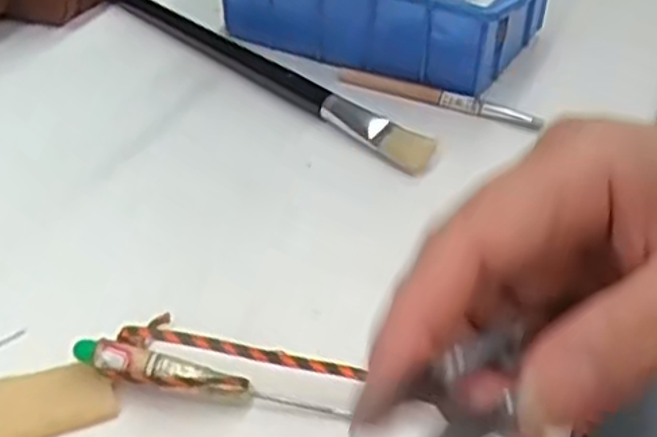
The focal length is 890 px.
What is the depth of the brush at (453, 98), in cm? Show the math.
Edges: (338, 72), (544, 123)
Real size across the view ≈ 12.5 cm
Size in the image = √((544 − 338)² + (123 − 72)²) = 212 px
Depth = focal length × real size / size in the image = 890 × 12.5 / 212 = 52.5 cm
